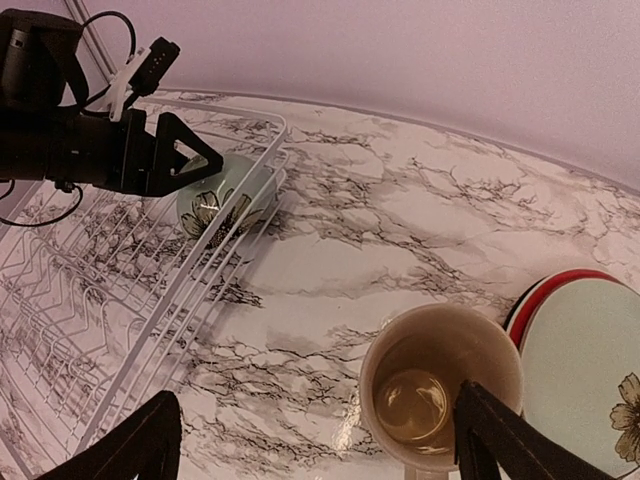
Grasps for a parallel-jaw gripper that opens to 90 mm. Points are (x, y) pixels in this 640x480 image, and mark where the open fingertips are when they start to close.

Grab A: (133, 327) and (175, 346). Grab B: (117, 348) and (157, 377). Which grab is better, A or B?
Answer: A

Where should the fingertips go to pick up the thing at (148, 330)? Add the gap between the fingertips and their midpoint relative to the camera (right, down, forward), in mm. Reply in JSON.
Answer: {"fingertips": [[138, 323], [167, 340]], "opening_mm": 45, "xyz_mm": [-171, 102, 334]}

